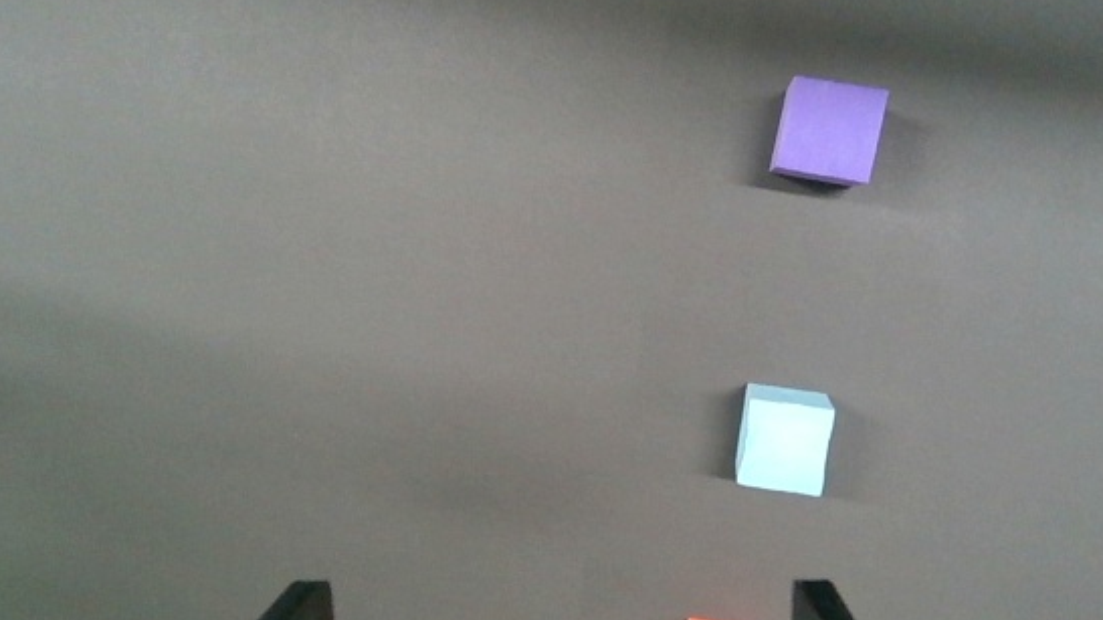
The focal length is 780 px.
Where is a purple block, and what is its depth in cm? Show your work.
Position in the image: (829, 128)
Endpoints: (819, 180), (839, 82)
Apparent size = sqrt((839 - 819)^2 + (180 - 82)^2) = 100 px
True size ≈ 6.4 cm
Depth = focal length * true size / apparent size = 780 * 6.4 / 100 = 49.9 cm
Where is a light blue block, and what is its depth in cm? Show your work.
Position in the image: (784, 435)
Endpoints: (739, 433), (827, 446)
Apparent size = sqrt((827 - 739)^2 + (446 - 433)^2) = 89 px
True size ≈ 6.0 cm
Depth = focal length * true size / apparent size = 780 * 6.0 / 89 = 52.6 cm
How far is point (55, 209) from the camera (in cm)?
66.5
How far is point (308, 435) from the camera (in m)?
0.656
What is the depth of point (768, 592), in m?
0.615
